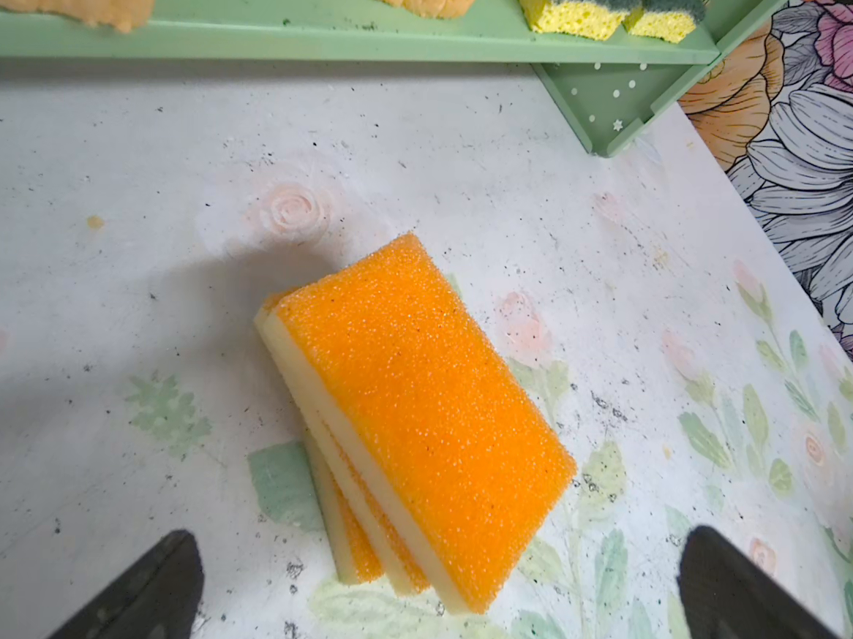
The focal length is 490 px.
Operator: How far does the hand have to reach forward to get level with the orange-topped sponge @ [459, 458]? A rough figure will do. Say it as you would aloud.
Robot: sixty-nine millimetres
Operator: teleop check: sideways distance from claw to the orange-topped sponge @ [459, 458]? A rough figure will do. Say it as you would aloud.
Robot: right: seven millimetres
